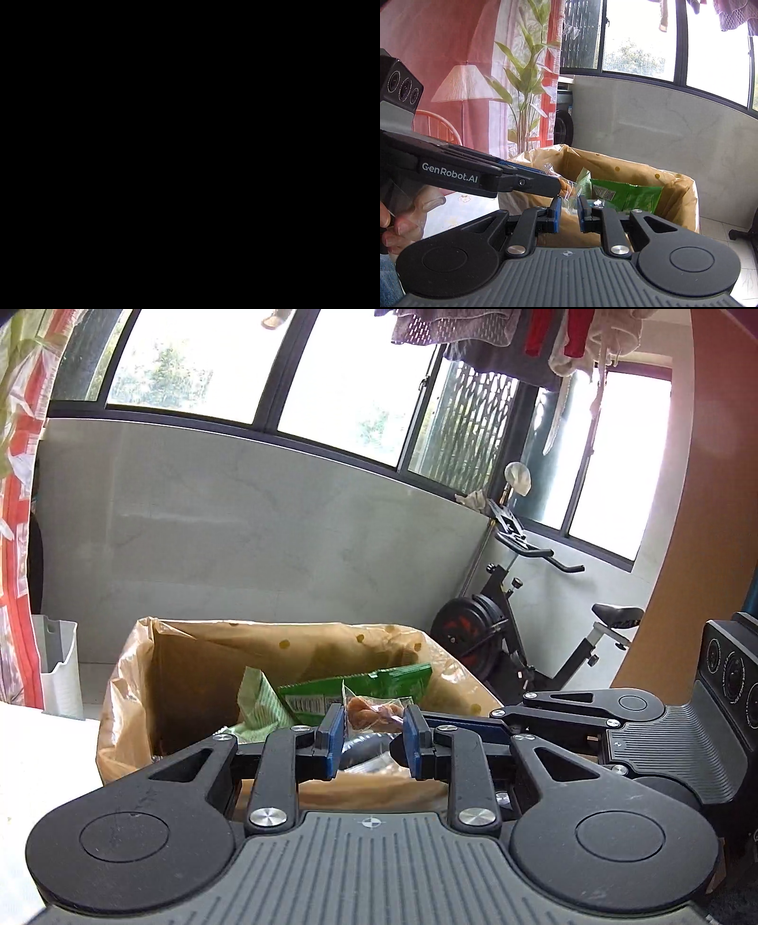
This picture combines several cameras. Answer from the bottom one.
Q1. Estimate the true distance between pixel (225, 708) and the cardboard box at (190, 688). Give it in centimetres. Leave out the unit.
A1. 4.2

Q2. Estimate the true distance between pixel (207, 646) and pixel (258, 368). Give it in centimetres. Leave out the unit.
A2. 142.8

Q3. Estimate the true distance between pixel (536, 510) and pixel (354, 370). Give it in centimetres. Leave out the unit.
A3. 130.9

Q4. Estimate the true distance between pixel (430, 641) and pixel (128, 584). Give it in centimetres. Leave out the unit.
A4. 128.7

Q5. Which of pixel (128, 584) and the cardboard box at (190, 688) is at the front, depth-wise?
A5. cardboard box at (190, 688)

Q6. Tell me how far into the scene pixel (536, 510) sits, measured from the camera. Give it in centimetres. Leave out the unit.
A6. 189.3

